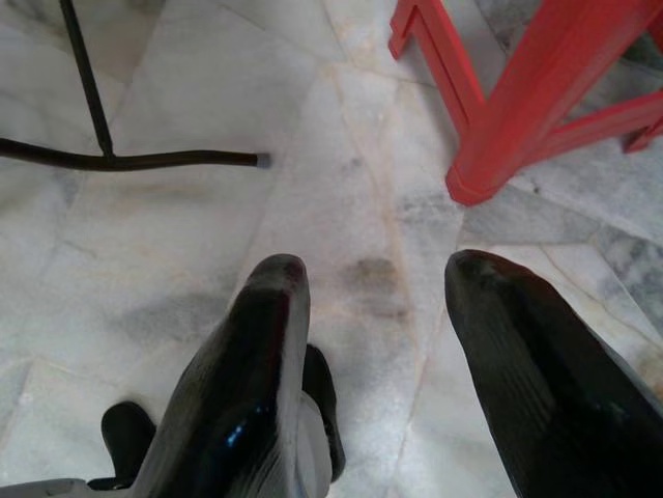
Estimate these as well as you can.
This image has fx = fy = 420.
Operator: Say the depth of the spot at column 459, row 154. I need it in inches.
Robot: 24.3
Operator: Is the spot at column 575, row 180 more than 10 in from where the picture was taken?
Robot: yes
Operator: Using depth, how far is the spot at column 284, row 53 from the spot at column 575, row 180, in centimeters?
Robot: 54.7
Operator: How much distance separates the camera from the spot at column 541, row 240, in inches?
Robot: 26.6
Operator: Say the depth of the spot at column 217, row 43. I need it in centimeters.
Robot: 77.0
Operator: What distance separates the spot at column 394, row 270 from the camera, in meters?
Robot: 0.666
